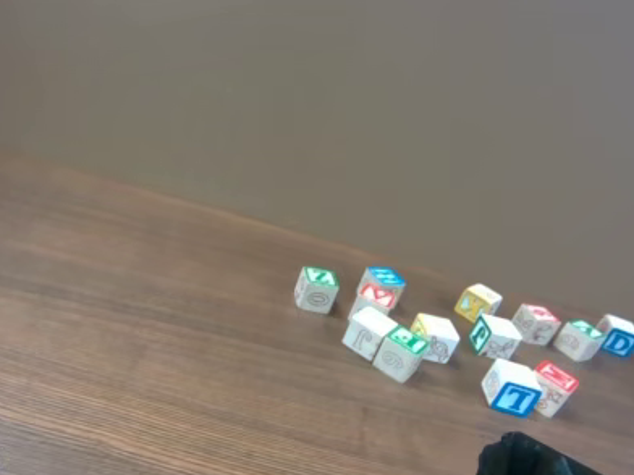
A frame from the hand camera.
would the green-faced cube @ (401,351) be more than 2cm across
Yes

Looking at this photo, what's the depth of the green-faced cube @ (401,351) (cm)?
41.0

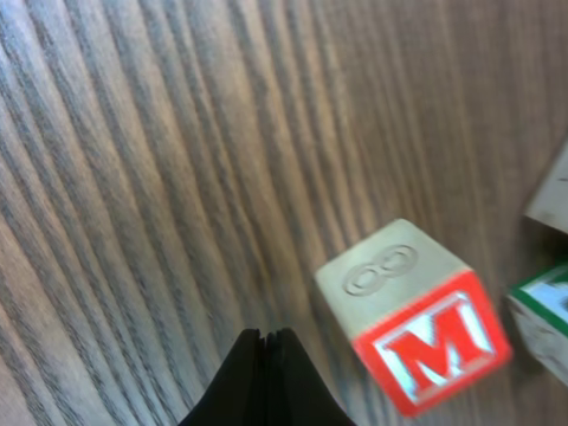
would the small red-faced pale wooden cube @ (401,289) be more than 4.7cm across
No

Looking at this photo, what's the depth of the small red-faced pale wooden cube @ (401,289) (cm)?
8.6

